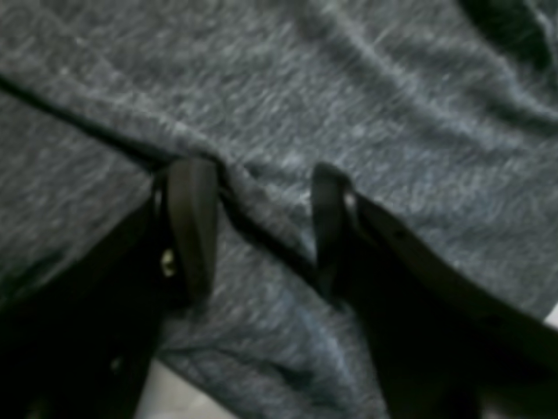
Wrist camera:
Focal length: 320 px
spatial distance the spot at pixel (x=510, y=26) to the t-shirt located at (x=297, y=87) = 115 millimeters
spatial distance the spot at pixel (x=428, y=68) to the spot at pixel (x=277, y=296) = 123 millimeters
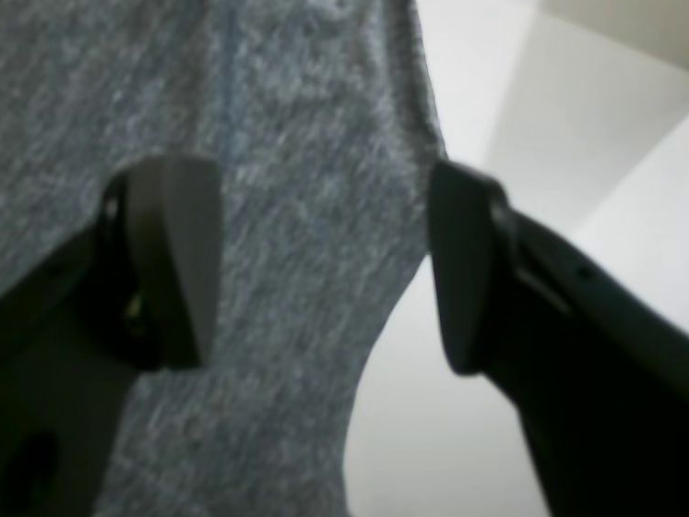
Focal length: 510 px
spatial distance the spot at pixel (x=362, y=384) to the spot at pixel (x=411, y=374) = 27 millimeters
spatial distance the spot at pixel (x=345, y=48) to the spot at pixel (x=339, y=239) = 88 millimeters
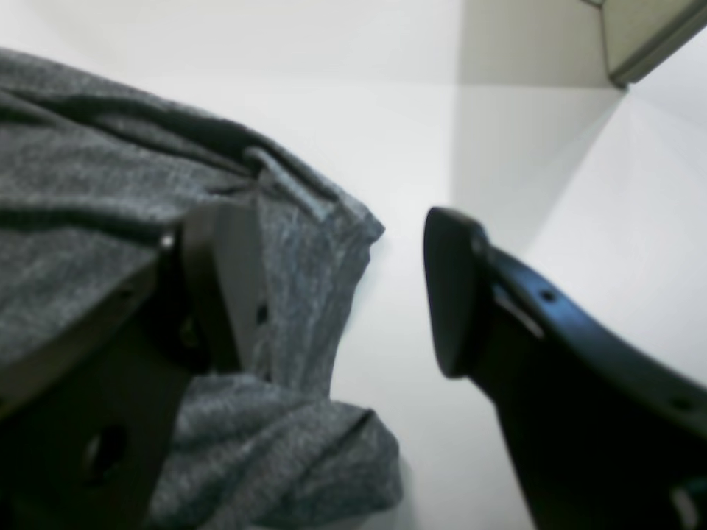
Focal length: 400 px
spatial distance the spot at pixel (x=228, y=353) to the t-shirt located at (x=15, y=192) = 188 millimeters
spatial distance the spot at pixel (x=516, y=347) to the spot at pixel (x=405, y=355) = 166 millimeters
